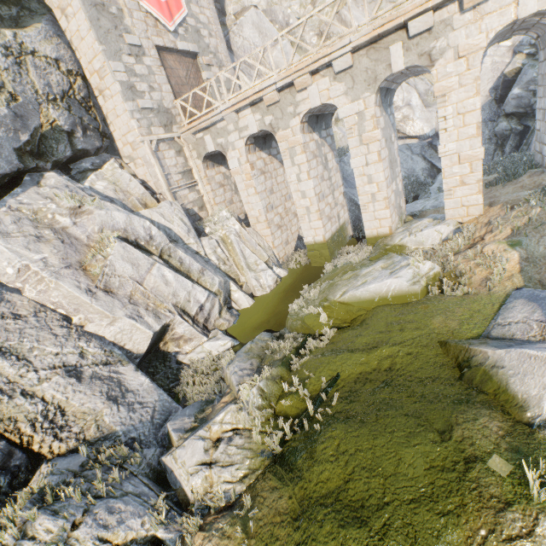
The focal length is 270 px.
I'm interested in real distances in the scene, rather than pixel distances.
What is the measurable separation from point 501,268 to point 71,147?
15516 mm

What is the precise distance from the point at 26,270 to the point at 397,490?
1033 cm

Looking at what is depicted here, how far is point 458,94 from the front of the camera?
8.47m

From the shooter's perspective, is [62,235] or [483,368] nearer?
[483,368]

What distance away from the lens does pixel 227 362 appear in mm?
8734

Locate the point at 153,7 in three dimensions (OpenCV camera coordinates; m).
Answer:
(-5.75, -12.84, 13.20)

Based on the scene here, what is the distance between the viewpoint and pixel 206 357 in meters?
9.90

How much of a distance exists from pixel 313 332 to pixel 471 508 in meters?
5.28

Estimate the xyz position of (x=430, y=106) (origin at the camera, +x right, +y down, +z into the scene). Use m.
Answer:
(12.26, -12.99, 21.27)

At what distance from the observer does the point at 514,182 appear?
10.6 meters

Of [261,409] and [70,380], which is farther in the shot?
[70,380]

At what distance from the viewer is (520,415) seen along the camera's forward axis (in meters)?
3.94

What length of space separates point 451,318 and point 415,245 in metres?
4.52

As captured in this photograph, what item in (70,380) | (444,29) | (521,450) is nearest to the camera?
(521,450)

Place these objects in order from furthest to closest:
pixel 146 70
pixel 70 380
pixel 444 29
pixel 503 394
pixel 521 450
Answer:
pixel 146 70 > pixel 444 29 > pixel 70 380 > pixel 503 394 > pixel 521 450

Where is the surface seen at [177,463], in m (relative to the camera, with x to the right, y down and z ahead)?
(-2.06, 4.10, 5.86)

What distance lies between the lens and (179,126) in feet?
47.2

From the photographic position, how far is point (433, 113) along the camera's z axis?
2109 cm

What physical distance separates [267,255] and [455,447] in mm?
11125

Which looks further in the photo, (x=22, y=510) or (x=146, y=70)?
(x=146, y=70)

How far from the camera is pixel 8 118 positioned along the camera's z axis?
9023mm

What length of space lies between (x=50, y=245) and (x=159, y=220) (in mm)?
4162

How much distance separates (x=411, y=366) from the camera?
5.68 metres
